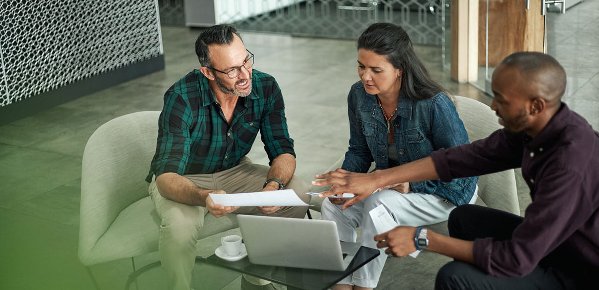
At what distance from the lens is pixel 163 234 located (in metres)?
2.18

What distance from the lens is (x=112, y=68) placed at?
20.0 feet

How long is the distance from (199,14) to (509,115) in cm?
726

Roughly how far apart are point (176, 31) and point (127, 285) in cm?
635

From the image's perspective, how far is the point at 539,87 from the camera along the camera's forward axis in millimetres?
1506

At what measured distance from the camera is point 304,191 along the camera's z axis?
2.50m

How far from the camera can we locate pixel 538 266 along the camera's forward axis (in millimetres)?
1714

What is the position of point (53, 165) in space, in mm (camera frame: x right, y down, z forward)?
(-1725, 143, 4203)

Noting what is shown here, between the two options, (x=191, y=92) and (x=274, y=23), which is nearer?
(x=191, y=92)

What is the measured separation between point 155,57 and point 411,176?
16.5ft

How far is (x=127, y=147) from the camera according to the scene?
2533 millimetres

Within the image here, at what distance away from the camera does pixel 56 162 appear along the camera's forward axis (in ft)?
13.9

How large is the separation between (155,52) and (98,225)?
14.7ft

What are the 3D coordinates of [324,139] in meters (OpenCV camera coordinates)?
(0.19, -0.04, 4.45)

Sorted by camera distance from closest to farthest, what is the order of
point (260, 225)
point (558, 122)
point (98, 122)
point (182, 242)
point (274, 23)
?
point (558, 122) < point (260, 225) < point (182, 242) < point (98, 122) < point (274, 23)

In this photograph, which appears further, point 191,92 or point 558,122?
point 191,92

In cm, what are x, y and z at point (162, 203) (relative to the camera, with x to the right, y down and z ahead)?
(-52, 22, 229)

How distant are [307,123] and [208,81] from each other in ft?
7.73

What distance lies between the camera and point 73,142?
4637 mm

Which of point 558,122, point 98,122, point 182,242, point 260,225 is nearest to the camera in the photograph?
point 558,122

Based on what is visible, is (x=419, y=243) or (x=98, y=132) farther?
(x=98, y=132)

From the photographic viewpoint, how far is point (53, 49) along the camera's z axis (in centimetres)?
543

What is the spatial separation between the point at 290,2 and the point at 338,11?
72cm
